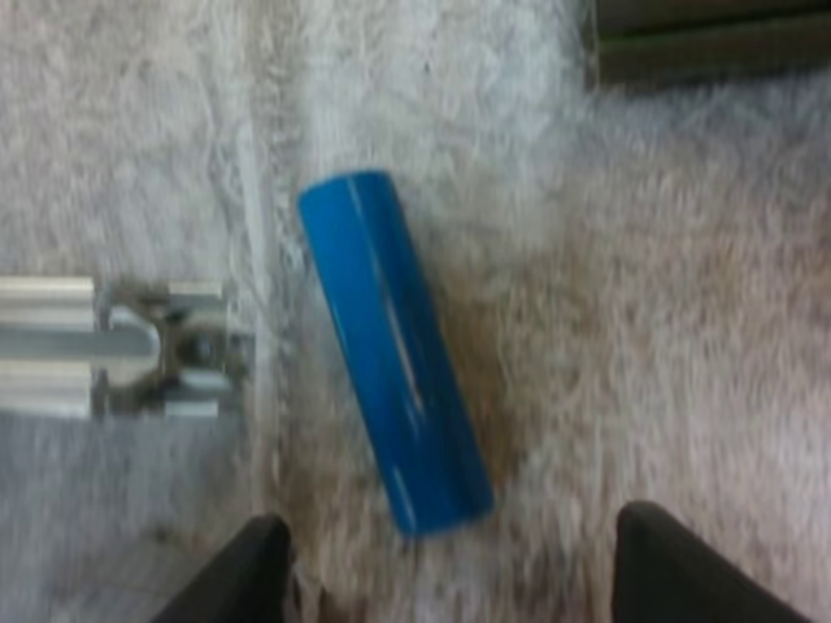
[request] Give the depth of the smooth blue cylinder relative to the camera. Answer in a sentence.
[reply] The scene depth at the smooth blue cylinder is 11.9 cm.
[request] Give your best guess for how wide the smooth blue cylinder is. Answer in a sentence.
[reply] To fit around the smooth blue cylinder, the fingers should spread 1.5 cm.
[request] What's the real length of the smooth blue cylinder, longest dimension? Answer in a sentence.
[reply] The physical length of the smooth blue cylinder comes to roughly 5.6 cm.
